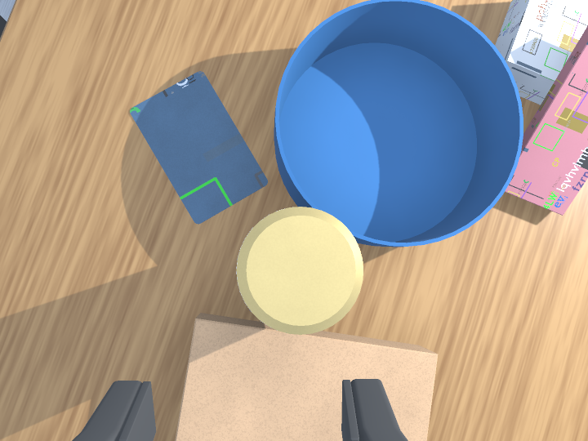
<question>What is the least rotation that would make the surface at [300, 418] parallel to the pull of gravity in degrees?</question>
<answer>90</answer>
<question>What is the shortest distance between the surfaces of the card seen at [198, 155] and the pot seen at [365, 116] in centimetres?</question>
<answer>0.9</answer>
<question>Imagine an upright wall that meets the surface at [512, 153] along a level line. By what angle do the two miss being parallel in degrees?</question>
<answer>1</answer>
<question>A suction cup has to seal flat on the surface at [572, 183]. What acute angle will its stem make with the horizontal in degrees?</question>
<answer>58</answer>
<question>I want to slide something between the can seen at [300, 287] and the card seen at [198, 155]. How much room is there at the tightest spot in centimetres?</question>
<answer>2.4</answer>
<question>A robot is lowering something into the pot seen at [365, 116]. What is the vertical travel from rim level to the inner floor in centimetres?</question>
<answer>5.6</answer>
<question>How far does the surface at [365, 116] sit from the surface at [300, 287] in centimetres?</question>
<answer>17.6</answer>
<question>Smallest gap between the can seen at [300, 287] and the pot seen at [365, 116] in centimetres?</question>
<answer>0.7</answer>
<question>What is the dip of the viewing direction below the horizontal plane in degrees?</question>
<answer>84</answer>
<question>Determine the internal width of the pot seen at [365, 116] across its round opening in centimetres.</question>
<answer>13.6</answer>
